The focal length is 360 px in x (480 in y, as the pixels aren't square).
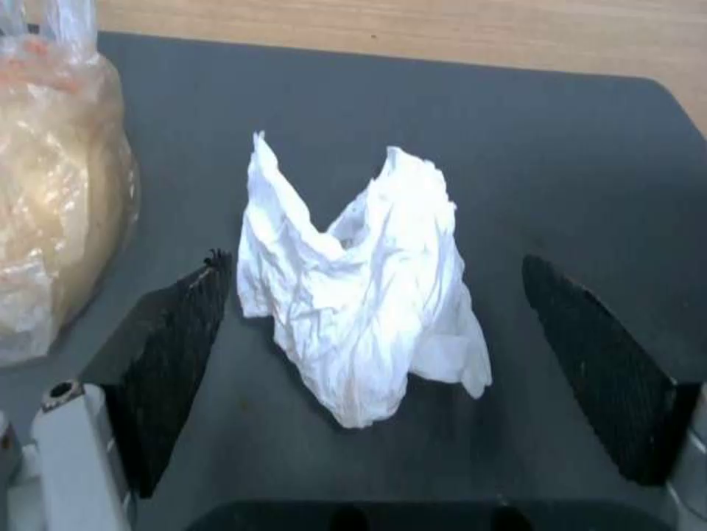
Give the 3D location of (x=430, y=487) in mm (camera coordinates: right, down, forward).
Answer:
(25, 56, 122)

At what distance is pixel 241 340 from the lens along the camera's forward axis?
0.139 metres

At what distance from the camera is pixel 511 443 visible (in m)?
0.132

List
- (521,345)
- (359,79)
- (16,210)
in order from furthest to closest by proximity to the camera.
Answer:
(359,79)
(521,345)
(16,210)

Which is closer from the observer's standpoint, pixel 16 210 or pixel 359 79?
pixel 16 210

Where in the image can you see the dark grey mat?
(590,147)

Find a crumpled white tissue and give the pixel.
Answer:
(361, 287)

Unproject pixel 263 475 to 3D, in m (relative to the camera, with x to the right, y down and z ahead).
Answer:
(-0.031, 0.051, 0.118)

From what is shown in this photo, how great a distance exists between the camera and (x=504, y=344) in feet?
0.495

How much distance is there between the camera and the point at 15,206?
113 mm

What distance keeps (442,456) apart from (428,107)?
0.525 ft

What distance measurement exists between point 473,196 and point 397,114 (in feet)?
0.202

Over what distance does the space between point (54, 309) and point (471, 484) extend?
149 mm

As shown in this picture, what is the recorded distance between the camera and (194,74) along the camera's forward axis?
8.33 inches

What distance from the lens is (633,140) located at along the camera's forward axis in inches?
9.09

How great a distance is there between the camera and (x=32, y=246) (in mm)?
117

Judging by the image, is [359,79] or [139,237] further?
[359,79]

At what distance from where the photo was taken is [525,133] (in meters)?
0.222

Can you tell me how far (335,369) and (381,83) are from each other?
16.6 centimetres
